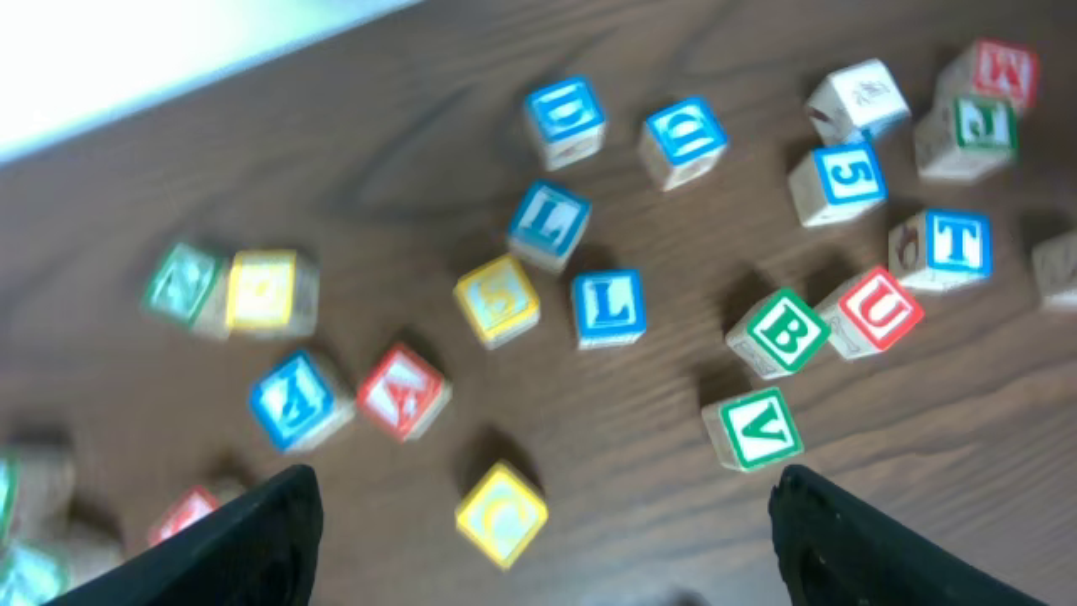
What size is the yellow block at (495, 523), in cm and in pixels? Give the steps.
Actual size: about 3.2 cm
Edges: (477, 544), (529, 486)
Apparent size = sqrt((529 - 477)^2 + (544 - 486)^2) = 78 px
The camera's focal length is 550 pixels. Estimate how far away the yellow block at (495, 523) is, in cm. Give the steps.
Distance = focal length * actual size / apparent size = 550 * 3.2 / 78 = 22.6 cm
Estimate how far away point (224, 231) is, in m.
0.291
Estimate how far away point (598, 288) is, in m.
0.252
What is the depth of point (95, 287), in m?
0.285
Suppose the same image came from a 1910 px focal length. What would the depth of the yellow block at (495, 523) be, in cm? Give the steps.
Distance = focal length * actual size / apparent size = 1910 * 3.2 / 78 = 78.4 cm
